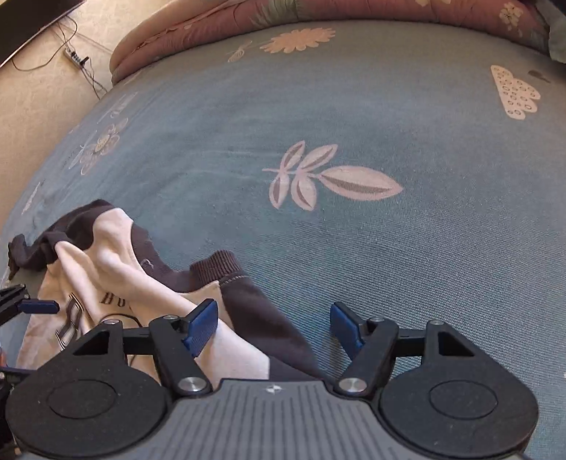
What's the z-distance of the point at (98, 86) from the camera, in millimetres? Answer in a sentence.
From where the picture was taken, the point at (98, 86) is about 1342 mm away.
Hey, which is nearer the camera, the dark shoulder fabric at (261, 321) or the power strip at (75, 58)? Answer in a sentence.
Between the dark shoulder fabric at (261, 321) and the power strip at (75, 58), the one closer to the camera is the dark shoulder fabric.
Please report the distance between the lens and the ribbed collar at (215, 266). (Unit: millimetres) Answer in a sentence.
The range from the camera to the ribbed collar at (215, 266) is 181 mm.
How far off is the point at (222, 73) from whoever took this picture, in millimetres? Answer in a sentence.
The range from the camera to the point at (222, 73) is 445 mm.
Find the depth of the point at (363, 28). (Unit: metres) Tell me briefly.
The point at (363, 28) sits 0.402 m from the camera.
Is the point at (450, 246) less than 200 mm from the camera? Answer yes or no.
Yes
